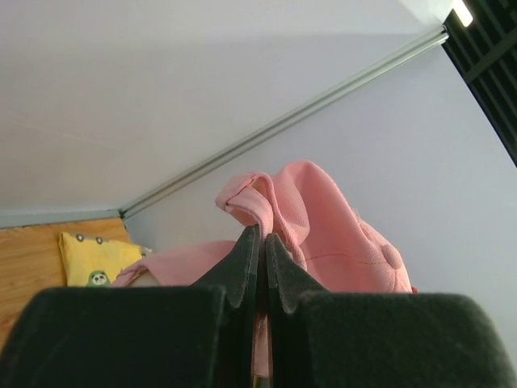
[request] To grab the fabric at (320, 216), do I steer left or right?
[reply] Right.
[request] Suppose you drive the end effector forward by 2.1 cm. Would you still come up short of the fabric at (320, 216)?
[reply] Yes.
